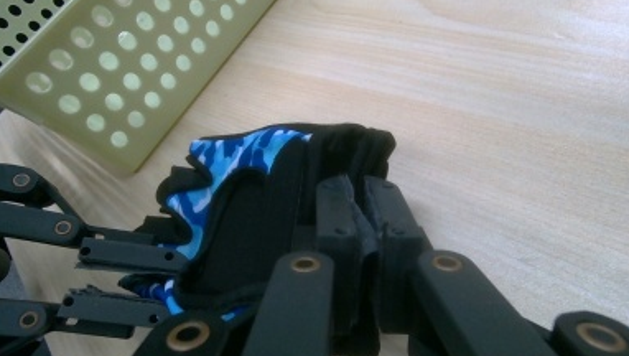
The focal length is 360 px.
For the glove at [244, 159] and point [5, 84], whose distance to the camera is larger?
point [5, 84]

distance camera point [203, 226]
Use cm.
about 14.1cm

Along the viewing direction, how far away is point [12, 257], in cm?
about 24.0cm

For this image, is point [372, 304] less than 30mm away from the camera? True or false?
false

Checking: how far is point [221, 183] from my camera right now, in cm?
about 13.5cm

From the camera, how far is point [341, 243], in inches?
about 2.8in

